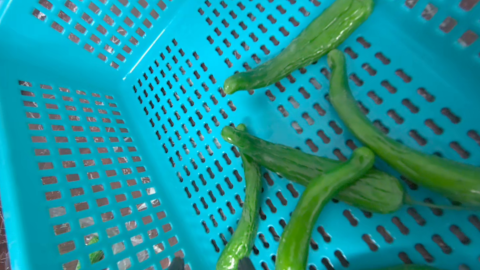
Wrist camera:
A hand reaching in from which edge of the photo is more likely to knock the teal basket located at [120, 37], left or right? left
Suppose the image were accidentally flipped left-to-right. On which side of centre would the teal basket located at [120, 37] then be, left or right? right
